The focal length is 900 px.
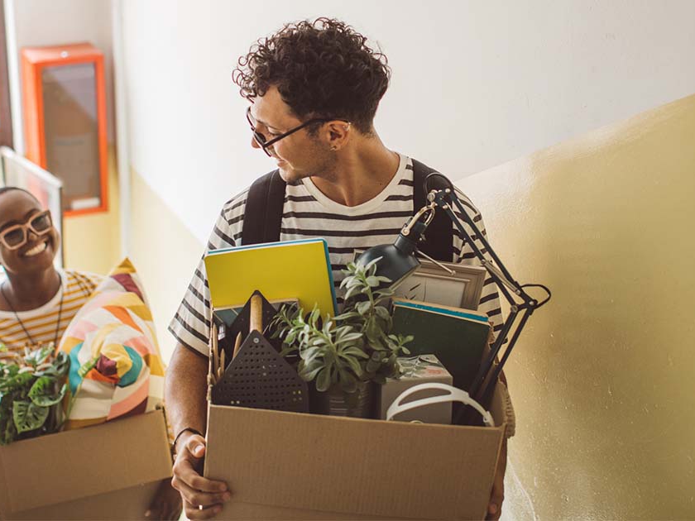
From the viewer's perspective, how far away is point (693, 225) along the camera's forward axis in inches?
53.5

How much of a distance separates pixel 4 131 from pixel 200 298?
3661 millimetres

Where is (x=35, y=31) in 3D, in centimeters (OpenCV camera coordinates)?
(-159, -117, 455)

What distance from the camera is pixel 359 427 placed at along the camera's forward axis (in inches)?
46.1

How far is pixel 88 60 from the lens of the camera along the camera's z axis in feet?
14.8

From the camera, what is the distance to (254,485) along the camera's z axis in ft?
4.00

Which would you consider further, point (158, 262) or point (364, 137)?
point (158, 262)

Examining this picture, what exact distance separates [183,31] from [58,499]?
220 centimetres

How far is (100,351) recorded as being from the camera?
208 centimetres

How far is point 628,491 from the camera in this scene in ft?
5.06

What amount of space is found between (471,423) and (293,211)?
49 cm

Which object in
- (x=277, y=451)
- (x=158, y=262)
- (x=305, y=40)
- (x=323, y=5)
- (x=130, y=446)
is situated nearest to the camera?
(x=277, y=451)

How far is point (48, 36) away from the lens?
460 centimetres

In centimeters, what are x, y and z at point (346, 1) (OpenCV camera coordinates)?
(0, -68, 236)

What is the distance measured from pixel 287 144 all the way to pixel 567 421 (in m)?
0.73

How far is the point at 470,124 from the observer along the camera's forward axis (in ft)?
6.20

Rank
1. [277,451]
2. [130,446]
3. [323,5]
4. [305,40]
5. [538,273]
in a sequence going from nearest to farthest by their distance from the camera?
[277,451], [305,40], [538,273], [130,446], [323,5]

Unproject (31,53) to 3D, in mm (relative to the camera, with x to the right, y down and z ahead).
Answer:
(-1583, -1037, 4455)

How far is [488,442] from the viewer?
1.18 m

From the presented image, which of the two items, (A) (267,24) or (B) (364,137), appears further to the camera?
(A) (267,24)

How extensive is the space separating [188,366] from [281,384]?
0.41 metres

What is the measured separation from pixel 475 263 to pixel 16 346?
1.38 m

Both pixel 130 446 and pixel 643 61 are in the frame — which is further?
pixel 130 446
